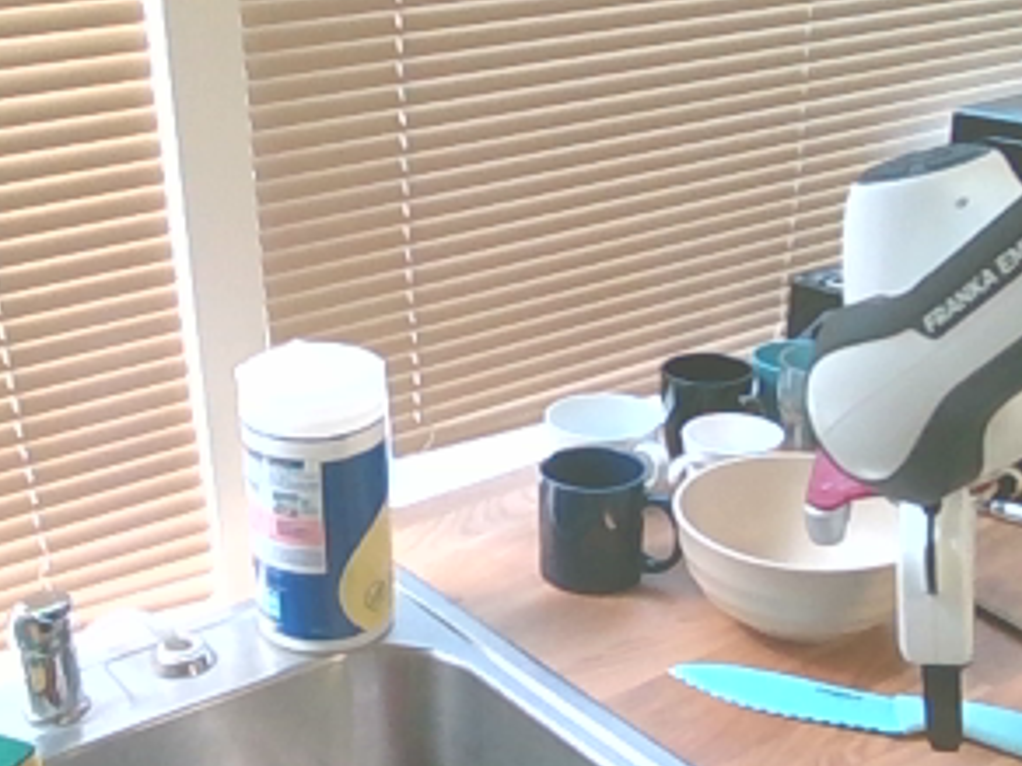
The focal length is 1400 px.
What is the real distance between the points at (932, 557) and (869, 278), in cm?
14.7
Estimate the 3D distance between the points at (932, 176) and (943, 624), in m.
0.230
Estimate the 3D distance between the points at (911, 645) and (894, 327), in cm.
21.6
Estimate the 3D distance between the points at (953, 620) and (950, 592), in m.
0.016
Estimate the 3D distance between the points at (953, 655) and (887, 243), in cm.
21.9
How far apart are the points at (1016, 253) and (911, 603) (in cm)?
25.0
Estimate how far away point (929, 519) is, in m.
0.712
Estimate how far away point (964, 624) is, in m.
0.723
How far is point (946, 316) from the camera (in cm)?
57.5
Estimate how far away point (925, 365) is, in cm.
59.2
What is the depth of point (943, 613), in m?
0.725
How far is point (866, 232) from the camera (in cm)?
71.5
